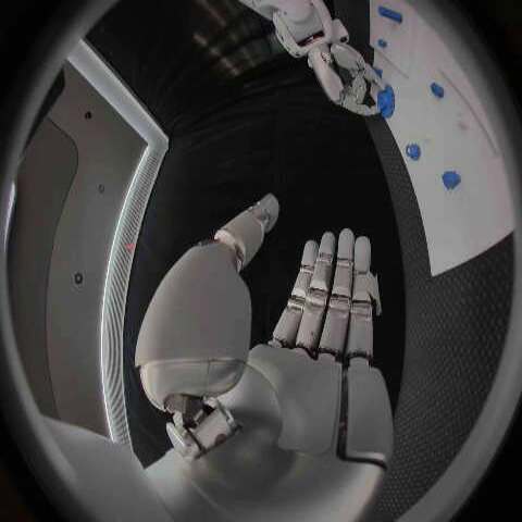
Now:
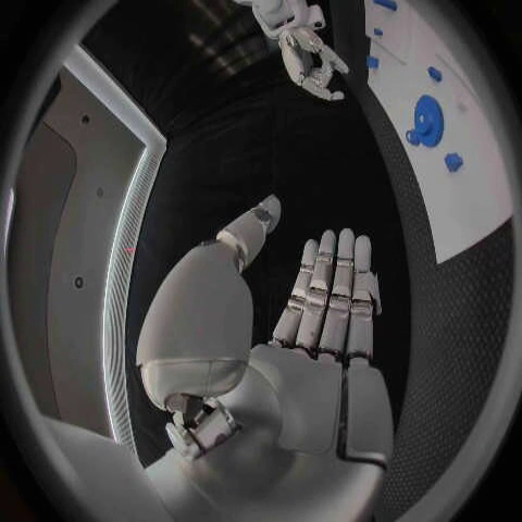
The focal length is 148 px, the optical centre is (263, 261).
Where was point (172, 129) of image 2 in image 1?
[174, 129]
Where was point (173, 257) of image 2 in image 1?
[173, 256]
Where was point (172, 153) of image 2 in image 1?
[174, 153]
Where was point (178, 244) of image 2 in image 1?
[179, 243]
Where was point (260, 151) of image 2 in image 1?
[262, 154]
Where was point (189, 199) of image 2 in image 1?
[190, 199]
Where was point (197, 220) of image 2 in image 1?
[197, 220]
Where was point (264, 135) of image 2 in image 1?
[266, 138]
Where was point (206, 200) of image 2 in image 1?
[207, 201]
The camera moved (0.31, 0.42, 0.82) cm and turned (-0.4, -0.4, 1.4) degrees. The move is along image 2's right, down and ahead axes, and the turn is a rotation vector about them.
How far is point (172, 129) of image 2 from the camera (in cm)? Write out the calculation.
Match in image 1: (174, 129)
Lens distortion: too large to triangulate
Depth ≈ 124.3 cm
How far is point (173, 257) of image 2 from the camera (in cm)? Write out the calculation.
Match in image 1: (173, 256)
Lens distortion: too large to triangulate
Depth ≈ 89.5 cm
